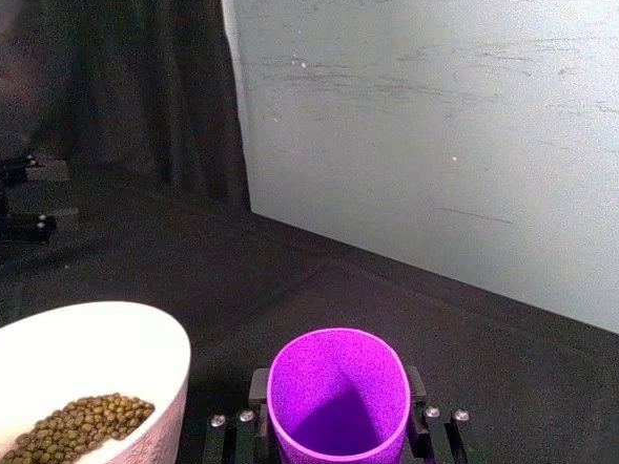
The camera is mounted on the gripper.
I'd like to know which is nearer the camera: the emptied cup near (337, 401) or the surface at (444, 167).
emptied cup near (337, 401)
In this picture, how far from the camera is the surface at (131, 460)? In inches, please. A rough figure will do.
7
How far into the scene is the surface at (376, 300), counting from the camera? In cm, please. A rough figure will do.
39
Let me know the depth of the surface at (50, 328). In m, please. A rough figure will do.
0.25
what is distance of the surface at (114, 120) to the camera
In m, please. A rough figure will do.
0.81
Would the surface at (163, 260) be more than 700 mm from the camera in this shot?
no
